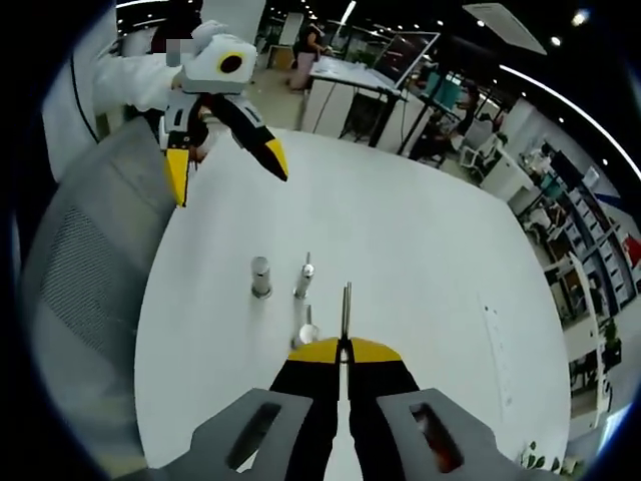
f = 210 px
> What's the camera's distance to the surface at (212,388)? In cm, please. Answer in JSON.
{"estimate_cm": 16.4}
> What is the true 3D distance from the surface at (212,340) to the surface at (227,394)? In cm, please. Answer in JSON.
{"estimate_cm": 6.5}
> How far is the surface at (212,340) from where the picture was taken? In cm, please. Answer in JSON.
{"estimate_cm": 19.7}
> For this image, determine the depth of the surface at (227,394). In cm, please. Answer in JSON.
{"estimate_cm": 16.7}
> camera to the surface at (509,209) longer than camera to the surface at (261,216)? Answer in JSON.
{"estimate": true}
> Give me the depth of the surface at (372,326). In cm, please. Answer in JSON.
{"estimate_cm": 26.5}
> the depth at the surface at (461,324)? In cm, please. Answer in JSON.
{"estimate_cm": 30.5}
